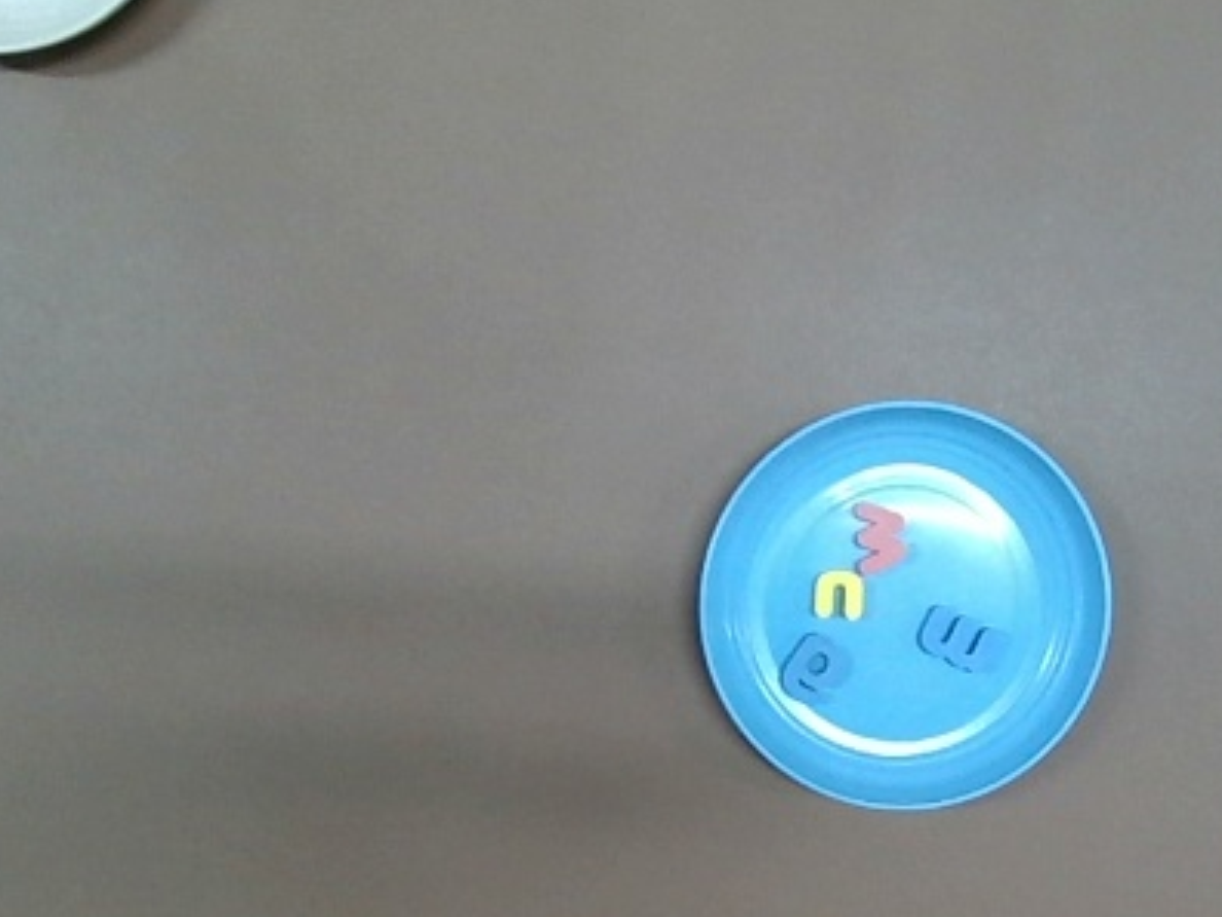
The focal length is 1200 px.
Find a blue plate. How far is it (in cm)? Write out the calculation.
Location: (908, 575)
Endpoints: (702, 605), (1109, 605)
Apparent size = 1109 − 702 = 407 px
Physical size ≈ 19.6 cm
Depth = focal length × physical size ÷ apparent size = 1200 × 19.6 ÷ 407 = 57.8 cm
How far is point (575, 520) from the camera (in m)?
0.592
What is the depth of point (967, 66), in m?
0.562
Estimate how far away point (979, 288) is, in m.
0.575
